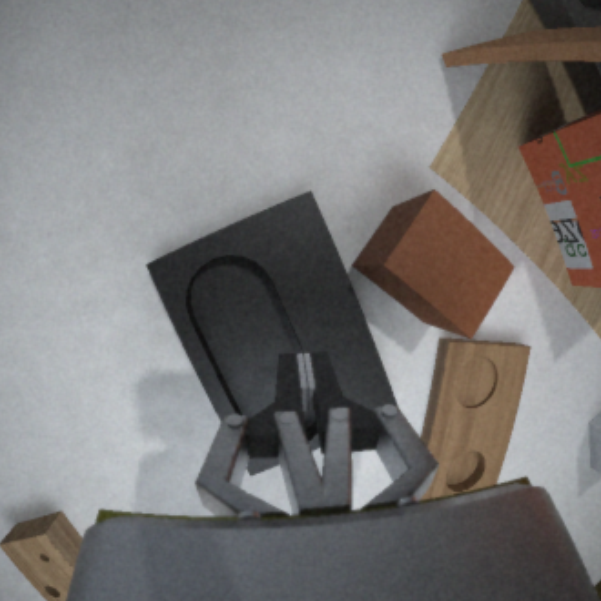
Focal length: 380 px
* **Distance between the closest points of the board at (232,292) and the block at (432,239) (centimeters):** 0.7
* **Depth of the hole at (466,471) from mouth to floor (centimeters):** 0.9
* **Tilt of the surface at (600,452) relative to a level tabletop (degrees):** 90
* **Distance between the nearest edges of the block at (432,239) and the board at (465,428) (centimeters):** 1.3
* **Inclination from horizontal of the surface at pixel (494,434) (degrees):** 0
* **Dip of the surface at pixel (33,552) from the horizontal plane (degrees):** 2
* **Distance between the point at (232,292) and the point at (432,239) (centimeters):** 9.4
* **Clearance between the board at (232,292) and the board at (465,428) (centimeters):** 2.3
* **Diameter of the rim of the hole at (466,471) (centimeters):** 2.8
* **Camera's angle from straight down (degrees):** 9
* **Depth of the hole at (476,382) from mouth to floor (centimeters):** 0.3
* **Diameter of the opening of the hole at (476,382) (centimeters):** 2.9
